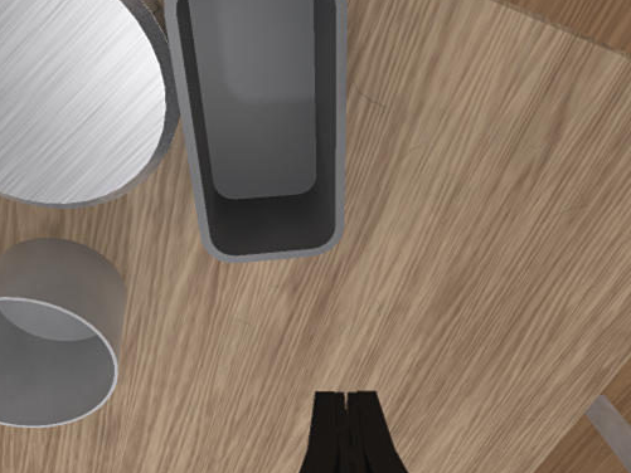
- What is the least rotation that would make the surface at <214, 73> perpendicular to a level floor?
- 90°
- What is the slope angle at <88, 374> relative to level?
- 85°
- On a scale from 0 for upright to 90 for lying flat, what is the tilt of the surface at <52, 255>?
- 6°
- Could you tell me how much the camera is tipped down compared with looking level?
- 59°
